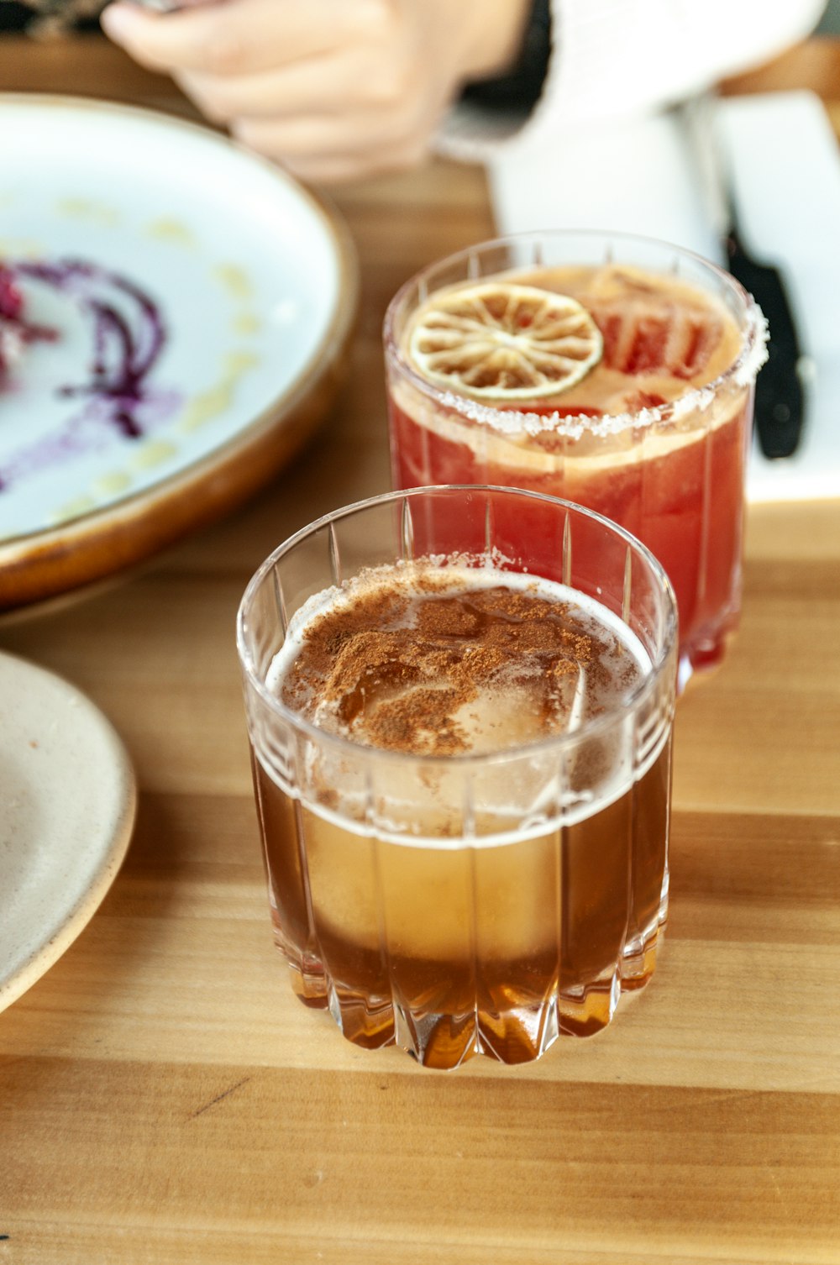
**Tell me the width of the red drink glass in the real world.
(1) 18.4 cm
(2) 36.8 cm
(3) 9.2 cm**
(3) 9.2 cm

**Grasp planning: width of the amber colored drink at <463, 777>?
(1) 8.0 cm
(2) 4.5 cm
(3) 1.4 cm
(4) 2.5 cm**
(1) 8.0 cm

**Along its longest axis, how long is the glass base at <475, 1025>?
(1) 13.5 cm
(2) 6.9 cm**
(2) 6.9 cm

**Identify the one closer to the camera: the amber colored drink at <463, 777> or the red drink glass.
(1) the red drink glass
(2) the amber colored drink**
(2) the amber colored drink

